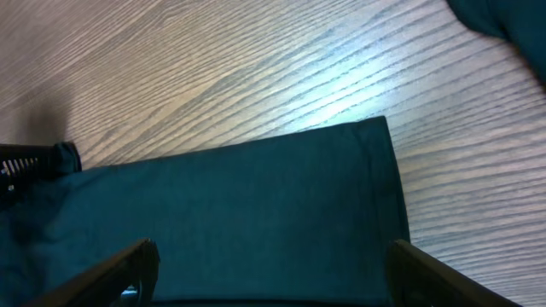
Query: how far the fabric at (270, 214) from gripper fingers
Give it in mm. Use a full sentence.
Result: The Euclidean distance from the gripper fingertips to the fabric at (270, 214) is 174 millimetres.
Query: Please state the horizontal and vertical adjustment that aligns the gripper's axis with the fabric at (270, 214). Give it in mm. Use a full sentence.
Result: To center the fabric at (270, 214) on the tool axis, the gripper moves 1 millimetre to the left and 94 millimetres down.
